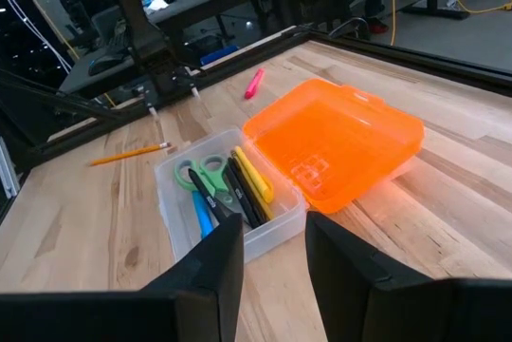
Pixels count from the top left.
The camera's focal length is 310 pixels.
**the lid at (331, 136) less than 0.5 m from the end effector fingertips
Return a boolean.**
true

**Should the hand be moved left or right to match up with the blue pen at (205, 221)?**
left

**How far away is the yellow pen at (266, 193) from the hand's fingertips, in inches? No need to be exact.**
9

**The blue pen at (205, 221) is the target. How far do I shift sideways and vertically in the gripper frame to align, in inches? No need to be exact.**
left 2; down 4

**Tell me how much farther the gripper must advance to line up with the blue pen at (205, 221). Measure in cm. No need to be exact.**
20

